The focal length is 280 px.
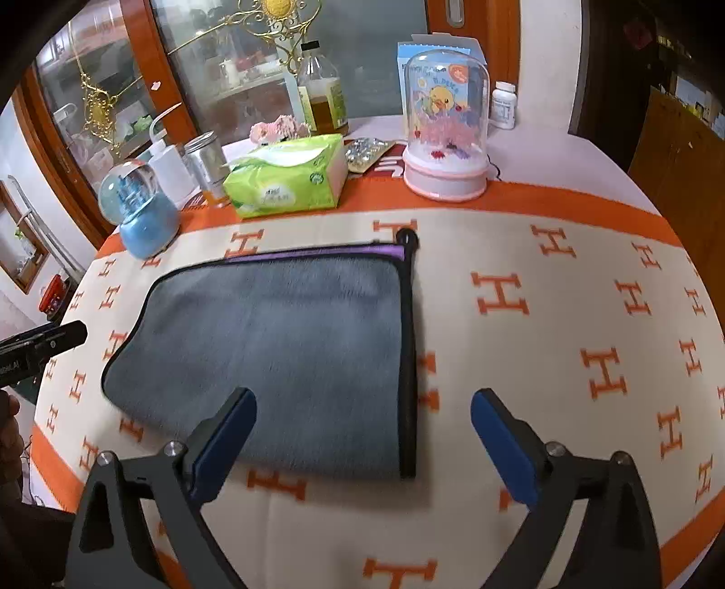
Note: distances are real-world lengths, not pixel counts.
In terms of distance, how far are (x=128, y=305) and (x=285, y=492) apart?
0.32 m

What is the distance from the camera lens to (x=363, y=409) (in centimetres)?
16.0

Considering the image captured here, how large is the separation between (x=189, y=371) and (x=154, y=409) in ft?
0.16

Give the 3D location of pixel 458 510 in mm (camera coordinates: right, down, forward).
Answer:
(60, 127, 136)

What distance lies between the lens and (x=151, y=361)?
205 mm

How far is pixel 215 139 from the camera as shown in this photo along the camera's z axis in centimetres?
29.0

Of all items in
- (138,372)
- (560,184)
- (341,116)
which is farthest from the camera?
(341,116)

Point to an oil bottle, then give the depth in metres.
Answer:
(324, 91), 0.352 metres

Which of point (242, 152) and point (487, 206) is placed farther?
point (242, 152)

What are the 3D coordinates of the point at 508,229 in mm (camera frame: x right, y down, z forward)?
(155, -87, 258)

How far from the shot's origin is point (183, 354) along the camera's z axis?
0.21 metres

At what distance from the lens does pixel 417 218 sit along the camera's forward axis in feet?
0.92

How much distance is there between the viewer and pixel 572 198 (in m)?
0.28

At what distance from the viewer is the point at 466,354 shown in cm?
19.4

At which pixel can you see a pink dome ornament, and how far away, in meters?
[447,132], 0.242 meters

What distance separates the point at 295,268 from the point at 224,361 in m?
0.10

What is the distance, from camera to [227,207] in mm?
352

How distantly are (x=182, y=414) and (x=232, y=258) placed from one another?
17.8 centimetres

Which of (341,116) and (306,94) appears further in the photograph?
(341,116)
